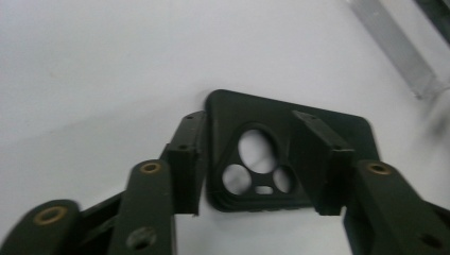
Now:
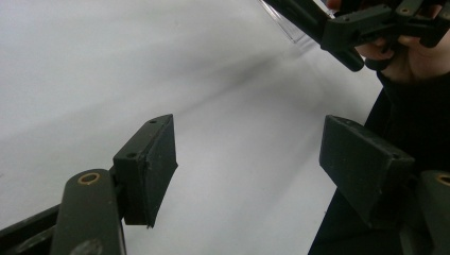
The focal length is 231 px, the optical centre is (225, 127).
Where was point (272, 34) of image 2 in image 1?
[397, 93]
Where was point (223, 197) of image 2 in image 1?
out of view
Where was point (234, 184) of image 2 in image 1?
out of view
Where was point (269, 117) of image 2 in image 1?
hidden
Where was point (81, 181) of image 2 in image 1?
on the gripper
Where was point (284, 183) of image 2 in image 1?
out of view
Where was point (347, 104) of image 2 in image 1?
out of view
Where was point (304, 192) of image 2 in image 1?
out of view
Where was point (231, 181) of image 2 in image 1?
out of view
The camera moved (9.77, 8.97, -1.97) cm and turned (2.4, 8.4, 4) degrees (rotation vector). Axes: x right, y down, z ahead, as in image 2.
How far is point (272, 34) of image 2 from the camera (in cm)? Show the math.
Match in image 1: (397, 93)
Lens distortion: small
Without the rotation = (397, 93) rotated by (-2.4, -8.4, -4) degrees = (346, 96)
Parallax in x = 346 - 272 = 74 px
Pixels from centre = 346 - 225 = 121 px
Depth = (focal length * move right - pixels from centre * move ahead) / parallax = (231 * 9.77 - 121 * (-1.97)) / 74 = (2256.87 - (-238.37)) / 74 = 2495.24 / 74 = 33.7 cm
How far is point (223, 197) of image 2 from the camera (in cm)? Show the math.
Match in image 1: out of view, so can't triangulate
Estimated depth: about 18.5 cm
